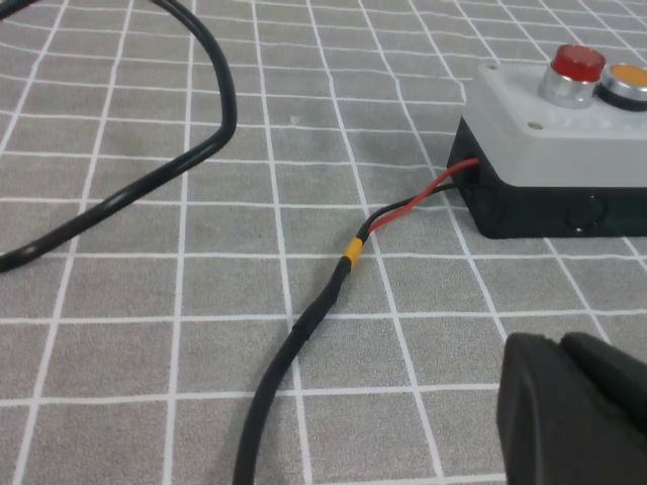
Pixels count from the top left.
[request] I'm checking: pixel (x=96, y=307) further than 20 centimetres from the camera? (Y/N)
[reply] Y
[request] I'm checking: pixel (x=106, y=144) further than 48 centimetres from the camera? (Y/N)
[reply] N
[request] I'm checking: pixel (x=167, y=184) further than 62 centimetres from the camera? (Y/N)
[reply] N
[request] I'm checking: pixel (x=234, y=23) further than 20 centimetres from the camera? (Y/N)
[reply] Y
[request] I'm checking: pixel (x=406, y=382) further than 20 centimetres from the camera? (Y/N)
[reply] Y
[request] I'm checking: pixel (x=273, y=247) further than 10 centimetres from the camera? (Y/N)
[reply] Y
